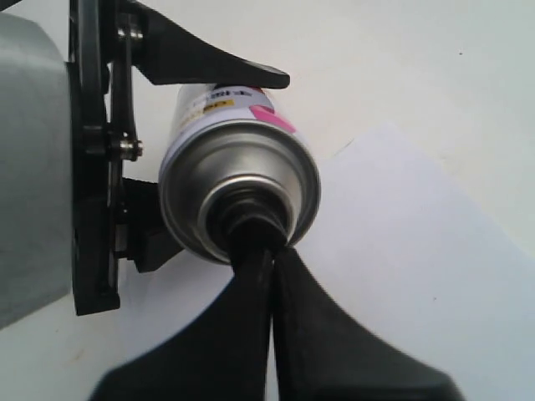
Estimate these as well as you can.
where's the can from the tool tip, lateral vertical and depth
1.2 centimetres left, 3.9 centimetres up and 2.8 centimetres forward from the fingertips.
my fingertips and the white paper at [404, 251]: how far apart?
13.5 centimetres.
